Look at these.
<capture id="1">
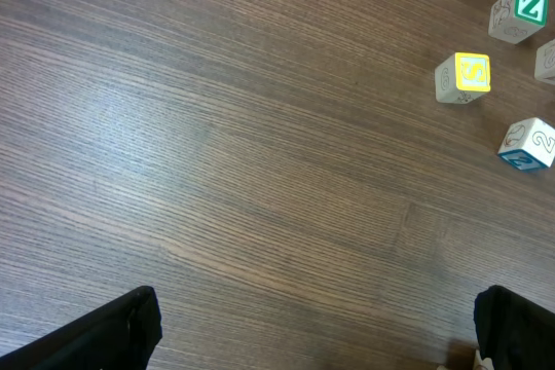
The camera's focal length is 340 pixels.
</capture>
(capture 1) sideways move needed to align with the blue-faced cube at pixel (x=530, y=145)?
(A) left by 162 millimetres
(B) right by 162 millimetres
B
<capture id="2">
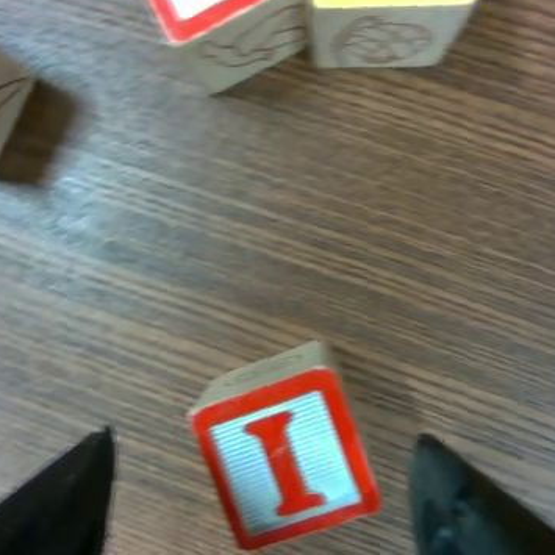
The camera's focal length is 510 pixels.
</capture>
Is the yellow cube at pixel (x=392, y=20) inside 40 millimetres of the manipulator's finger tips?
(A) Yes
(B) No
B
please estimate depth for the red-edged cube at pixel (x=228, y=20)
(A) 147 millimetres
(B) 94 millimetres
B
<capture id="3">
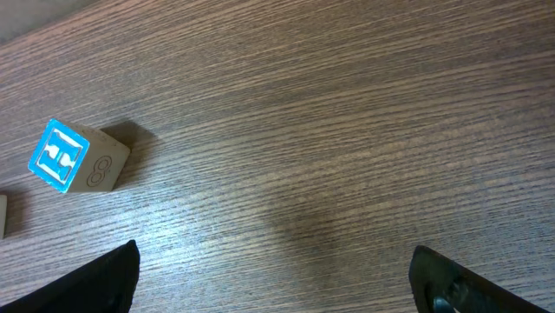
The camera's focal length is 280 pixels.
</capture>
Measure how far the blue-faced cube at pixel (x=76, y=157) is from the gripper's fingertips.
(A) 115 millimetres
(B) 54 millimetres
A
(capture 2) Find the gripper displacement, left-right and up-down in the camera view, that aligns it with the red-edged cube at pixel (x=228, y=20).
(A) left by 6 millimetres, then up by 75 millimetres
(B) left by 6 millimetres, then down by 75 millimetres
A
